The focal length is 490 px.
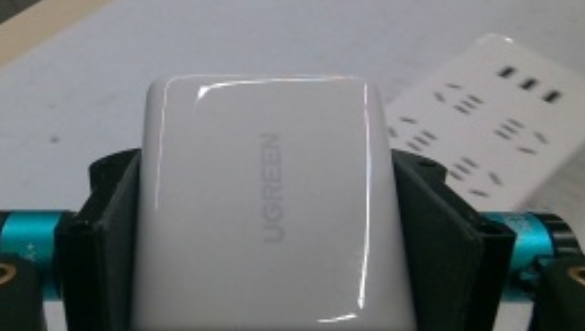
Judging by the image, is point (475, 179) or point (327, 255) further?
point (475, 179)

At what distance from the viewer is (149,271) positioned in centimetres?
8.3

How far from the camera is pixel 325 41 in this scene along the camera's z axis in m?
0.373

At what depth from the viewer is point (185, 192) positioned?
90 mm

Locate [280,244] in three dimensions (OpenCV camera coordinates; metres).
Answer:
(-0.002, 0.014, 0.088)

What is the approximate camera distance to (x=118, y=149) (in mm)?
294

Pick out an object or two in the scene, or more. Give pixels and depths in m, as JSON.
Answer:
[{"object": "white charger", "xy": [264, 210], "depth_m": 0.090}]

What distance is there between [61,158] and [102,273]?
0.805 feet

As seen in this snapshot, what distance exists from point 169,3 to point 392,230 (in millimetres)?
357

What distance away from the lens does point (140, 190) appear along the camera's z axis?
91 millimetres

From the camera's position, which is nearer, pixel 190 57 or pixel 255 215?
pixel 255 215

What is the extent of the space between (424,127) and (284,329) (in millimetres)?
216

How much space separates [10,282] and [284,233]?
0.046 m

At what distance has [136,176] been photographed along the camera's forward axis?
0.093 metres

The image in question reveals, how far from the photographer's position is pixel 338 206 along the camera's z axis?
0.303 ft

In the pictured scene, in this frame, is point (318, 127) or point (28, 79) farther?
point (28, 79)

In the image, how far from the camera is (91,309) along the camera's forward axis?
71mm

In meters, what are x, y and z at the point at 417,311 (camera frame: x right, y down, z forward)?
(0.021, 0.025, 0.088)
